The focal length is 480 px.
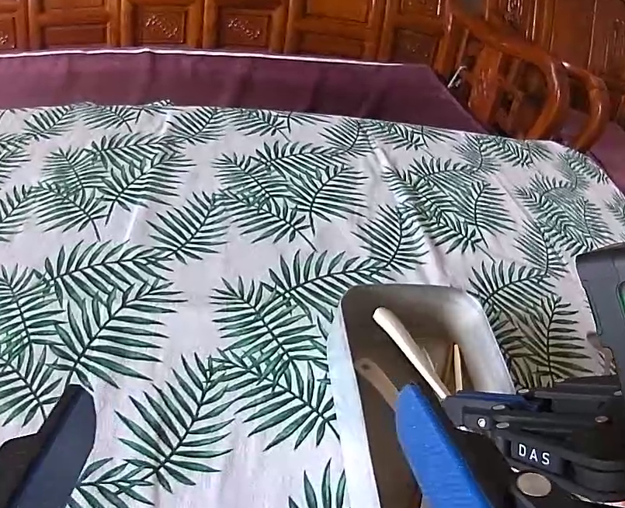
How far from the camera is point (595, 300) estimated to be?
17.4cm

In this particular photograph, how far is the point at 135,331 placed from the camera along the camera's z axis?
35.1 cm

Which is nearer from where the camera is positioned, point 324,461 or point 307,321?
point 324,461

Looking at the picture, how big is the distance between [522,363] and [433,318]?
0.104 metres

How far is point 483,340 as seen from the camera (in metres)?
0.358

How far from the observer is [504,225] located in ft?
1.852

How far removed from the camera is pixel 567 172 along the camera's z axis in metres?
0.735

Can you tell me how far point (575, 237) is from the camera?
23.14 inches

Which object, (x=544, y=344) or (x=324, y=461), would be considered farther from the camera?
(x=544, y=344)

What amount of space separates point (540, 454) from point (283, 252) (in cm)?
31.3

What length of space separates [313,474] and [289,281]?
0.178m

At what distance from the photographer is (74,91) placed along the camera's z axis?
0.875 meters

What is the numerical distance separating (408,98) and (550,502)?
1125mm

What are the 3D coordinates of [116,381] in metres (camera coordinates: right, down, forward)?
(-0.139, 0.092, 0.315)

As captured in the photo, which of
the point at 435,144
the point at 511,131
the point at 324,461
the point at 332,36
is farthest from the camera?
the point at 332,36

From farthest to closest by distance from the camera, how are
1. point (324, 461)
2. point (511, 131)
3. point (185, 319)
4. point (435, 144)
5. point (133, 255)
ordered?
point (511, 131)
point (435, 144)
point (133, 255)
point (185, 319)
point (324, 461)

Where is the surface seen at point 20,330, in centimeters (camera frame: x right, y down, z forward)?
(-23.0, 6.1, 32.5)

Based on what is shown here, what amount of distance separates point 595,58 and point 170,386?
5.562 feet

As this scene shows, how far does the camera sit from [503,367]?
0.327 m

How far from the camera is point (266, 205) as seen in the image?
50.1cm

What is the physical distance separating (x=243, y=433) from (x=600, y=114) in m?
0.942

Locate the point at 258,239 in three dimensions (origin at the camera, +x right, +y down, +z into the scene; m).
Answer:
(-0.051, -0.014, 0.458)

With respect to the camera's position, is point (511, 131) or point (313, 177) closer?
point (313, 177)
